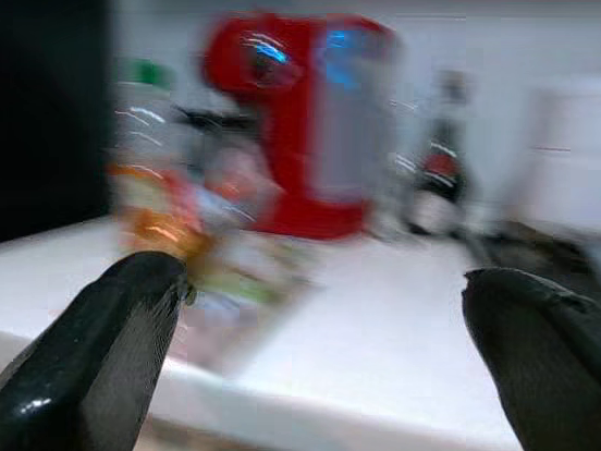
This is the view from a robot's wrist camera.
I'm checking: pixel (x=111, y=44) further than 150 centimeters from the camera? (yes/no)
no
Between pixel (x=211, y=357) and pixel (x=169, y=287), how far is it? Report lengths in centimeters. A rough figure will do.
approx. 23 centimeters
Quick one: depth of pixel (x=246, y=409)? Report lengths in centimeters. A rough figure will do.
approx. 27 centimeters
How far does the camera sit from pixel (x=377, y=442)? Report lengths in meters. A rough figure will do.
approx. 0.25 meters
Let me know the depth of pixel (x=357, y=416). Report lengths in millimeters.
approx. 248 millimeters
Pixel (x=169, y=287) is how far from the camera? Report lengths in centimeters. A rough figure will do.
approx. 9 centimeters
